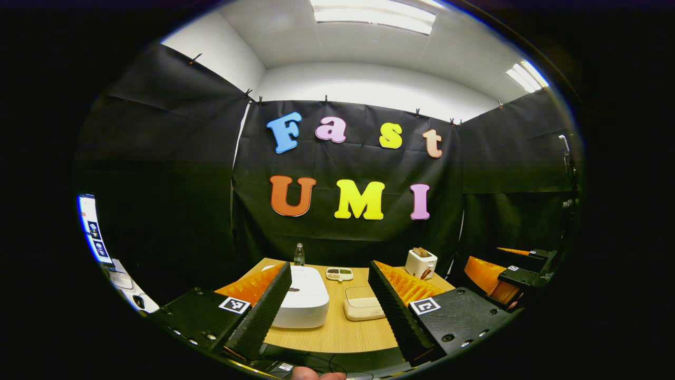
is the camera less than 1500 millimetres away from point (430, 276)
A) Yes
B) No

A

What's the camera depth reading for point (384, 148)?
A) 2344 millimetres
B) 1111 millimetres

B

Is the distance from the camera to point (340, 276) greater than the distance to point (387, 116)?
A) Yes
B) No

B

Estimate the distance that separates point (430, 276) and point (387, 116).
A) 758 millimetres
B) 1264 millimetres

B

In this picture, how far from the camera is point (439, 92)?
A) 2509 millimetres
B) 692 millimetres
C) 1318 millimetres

C

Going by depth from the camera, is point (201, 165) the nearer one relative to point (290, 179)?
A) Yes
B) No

A

